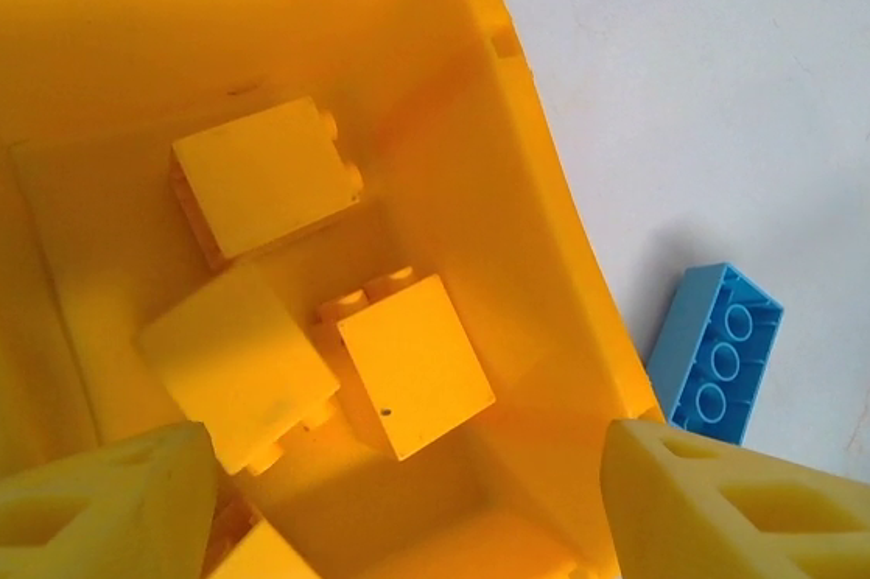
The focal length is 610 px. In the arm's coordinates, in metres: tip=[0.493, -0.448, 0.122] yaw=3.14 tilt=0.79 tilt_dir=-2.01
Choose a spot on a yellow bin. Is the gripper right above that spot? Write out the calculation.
Yellow bin: at (520, 164)
Going straight down, the gripper lands at: (310, 428)
Error right in the picture ~ 0.033 m
Error up in the picture ~ 0.056 m
Picture right, in the arm's axes = (cos(yaw), sin(yaw)) = (cos(3.14), sin(3.14)) = (-1.000, 0.002)
Picture up, in the arm's axes = (-sin(yaw), cos(yaw)) = (-0.002, -1.000)
Move = error right * picture right + error up * picture up = 0.033 * (-1.000, 0.002) + 0.056 * (-0.002, -1.000) = (-0.033, -0.056) m
Target = tip + move = (0.493, -0.448) + (-0.033, -0.056) = (0.460, -0.504) m
Length of the move = sqrt((-0.033)**2 + (-0.056)**2) = 0.065 m
Lined up (within 0.02 m)? 0.065 >= 0.02, so no
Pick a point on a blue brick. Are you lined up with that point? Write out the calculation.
Blue brick: at (715, 354)
Going straight down, the gripper lands at: (310, 428)
Error right in the picture ~ 0.149 m
Error up in the picture ~ 0.018 m
Picture right, in the arm's axes = (cos(yaw), sin(yaw)) = (cos(3.14), sin(3.14)) = (-1.000, 0.002)
Picture up, in the arm's axes = (-sin(yaw), cos(yaw)) = (-0.002, -1.000)
Move = error right * picture right + error up * picture up = 0.149 * (-1.000, 0.002) + 0.018 * (-0.002, -1.000) = (-0.149, -0.018) m
Target = tip + move = (0.493, -0.448) + (-0.149, -0.018) = (0.344, -0.466) m
Length of the move = sqrt((-0.149)**2 + (-0.018)**2) = 0.150 m
Lined up (within 0.02 m)? 0.150 >= 0.02, so no
